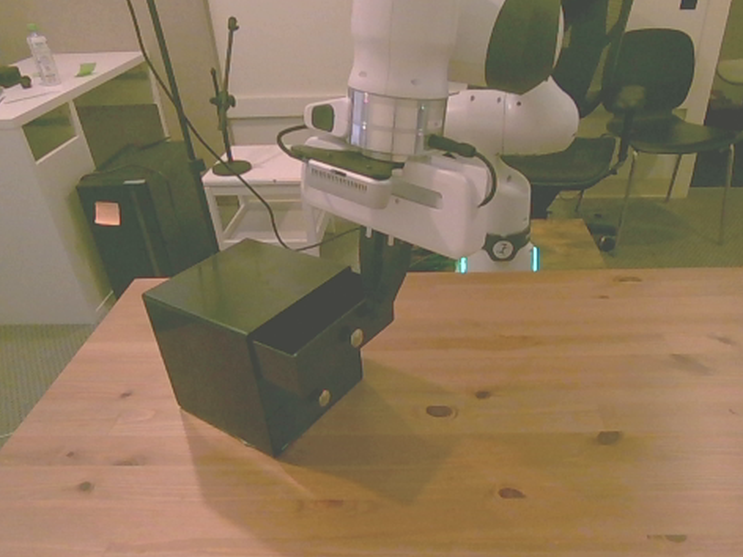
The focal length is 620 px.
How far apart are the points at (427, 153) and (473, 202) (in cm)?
6.0
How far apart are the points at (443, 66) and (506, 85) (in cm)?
8.4
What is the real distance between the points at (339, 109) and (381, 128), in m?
0.053
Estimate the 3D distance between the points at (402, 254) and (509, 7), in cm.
23.2
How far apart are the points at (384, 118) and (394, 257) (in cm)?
13.1
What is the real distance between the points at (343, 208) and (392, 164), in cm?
8.1
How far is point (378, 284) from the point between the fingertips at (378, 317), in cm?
4.4
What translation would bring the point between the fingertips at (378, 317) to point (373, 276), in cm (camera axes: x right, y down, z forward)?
-0.3, -4.0, -2.9
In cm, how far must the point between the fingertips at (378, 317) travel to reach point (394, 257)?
7.9
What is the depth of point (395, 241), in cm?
57.3
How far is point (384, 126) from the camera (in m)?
0.504
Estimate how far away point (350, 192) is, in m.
0.580
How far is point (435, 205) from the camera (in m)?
0.528
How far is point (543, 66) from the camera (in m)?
0.546
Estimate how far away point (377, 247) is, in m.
0.590
